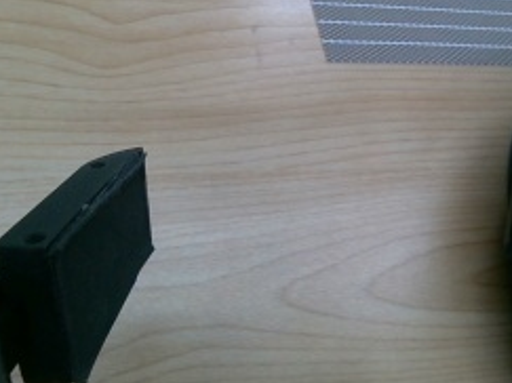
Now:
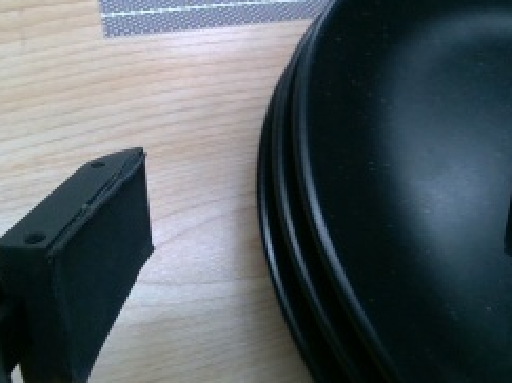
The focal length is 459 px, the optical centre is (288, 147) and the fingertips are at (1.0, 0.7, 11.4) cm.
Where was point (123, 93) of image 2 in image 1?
[348, 117]
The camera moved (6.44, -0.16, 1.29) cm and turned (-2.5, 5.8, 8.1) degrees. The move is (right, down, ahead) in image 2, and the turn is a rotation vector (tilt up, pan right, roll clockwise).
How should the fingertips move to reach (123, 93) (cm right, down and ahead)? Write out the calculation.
In image 1: (348, 117)
Lens distortion: small
Corrected for the turn = (348, 117) rotated by (2.5, -5.8, -8.1) degrees = (295, 92)
Parallax in x = 295 - 123 = 172 px
Pixels from centre = 295 - 288 = 7 px
Depth = (focal length * move right - pixels from centre * move ahead) / parallax = (459 * 6.44 - 7 * 1.29) / 172 = (2955.96 - 9.03) / 172 = 2946.93 / 172 = 17.1 cm
Right of the camera = (x - centre x) * depth / focal length = (123 - 288) * 17.1 / 459 = -6.1 cm
Down from the camera = (y - centre y) * depth / focal length = (93 - 147) * 17.1 / 459 = -2.0 cm
From the fingertips = (right, down, depth) - fingertips = (-6.1, -2.0, 17.1) - (1.0, 0.7, 11.4) = (-7.1, -2.7, 5.7) cm
Between the fingers? no
